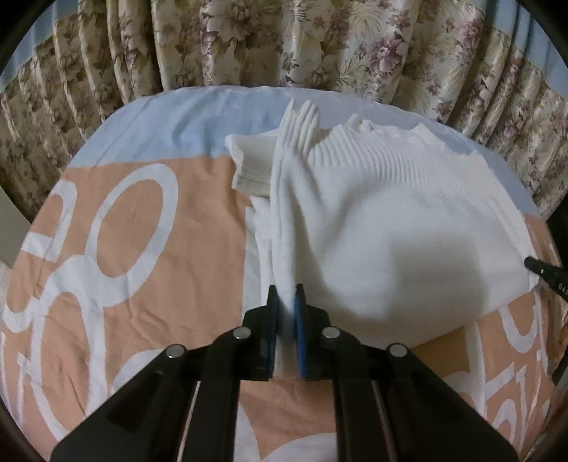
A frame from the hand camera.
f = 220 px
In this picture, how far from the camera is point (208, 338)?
121 millimetres
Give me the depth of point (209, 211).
175 millimetres
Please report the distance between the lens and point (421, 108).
487 millimetres
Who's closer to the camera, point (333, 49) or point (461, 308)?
point (461, 308)
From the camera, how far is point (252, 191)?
151 millimetres
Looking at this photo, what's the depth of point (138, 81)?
396 millimetres
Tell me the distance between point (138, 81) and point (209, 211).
580 millimetres
